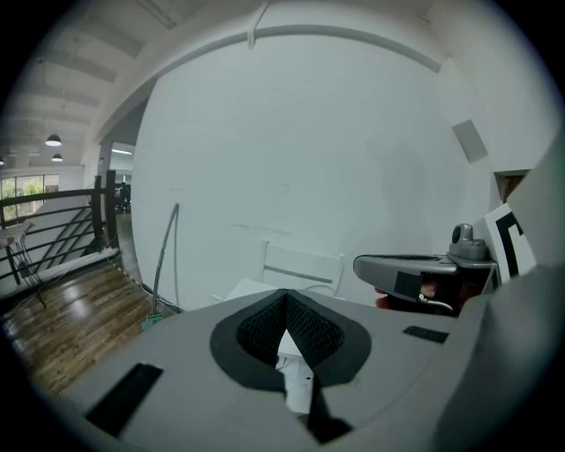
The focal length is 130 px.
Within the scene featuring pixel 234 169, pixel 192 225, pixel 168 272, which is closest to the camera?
pixel 234 169

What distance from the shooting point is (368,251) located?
0.50 meters

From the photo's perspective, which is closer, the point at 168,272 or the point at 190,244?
the point at 190,244

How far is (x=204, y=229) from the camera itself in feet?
2.08

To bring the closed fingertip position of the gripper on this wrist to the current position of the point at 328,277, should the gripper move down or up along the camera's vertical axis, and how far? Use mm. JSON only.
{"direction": "down", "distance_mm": 171}

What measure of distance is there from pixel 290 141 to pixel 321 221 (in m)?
0.35

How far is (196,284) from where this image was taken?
717 mm

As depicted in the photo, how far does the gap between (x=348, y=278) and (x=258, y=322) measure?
1.901 feet

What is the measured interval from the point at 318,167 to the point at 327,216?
0.658 feet

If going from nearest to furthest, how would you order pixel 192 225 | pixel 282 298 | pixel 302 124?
pixel 282 298 < pixel 302 124 < pixel 192 225

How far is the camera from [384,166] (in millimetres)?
440

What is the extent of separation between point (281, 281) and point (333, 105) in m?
0.81

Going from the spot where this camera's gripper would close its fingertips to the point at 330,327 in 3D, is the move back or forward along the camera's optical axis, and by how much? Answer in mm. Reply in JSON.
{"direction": "back", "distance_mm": 50}

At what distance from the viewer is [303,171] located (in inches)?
19.92

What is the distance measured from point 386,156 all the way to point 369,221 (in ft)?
0.92

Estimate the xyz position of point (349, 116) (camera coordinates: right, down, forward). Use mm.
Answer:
(273, -456, 430)

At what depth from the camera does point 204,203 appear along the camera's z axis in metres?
0.61

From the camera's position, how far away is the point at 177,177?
620mm

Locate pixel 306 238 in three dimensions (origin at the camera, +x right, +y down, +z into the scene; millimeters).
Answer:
(96, 56, 545)

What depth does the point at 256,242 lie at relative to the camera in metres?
0.59

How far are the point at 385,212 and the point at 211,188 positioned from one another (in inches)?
30.98

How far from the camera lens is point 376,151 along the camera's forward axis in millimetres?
436

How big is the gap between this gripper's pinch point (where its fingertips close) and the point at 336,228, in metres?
0.46

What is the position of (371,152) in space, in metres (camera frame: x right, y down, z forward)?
(0.353, -0.295, 0.441)

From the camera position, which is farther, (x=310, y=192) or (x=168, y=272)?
(x=168, y=272)

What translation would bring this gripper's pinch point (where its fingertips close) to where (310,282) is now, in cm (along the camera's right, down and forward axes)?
(10.8, 19.9, 44.0)
